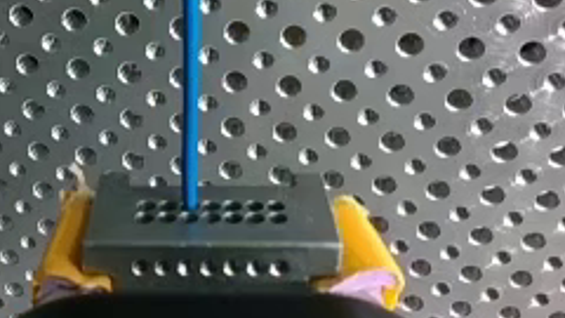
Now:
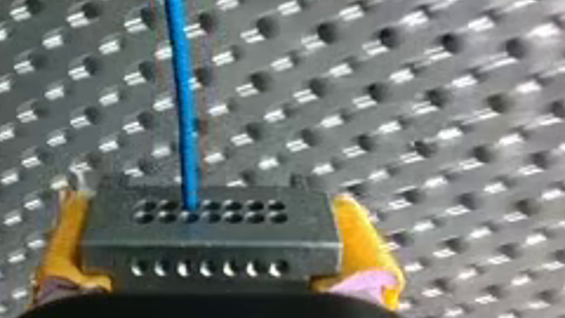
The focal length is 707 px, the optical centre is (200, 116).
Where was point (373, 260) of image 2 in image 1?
on the gripper
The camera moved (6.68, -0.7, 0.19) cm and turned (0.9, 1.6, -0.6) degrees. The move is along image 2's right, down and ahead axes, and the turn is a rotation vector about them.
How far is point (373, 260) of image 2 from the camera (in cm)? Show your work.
Match in image 1: it moves with the camera, so can't triangulate
Depth by eye: about 11.6 cm
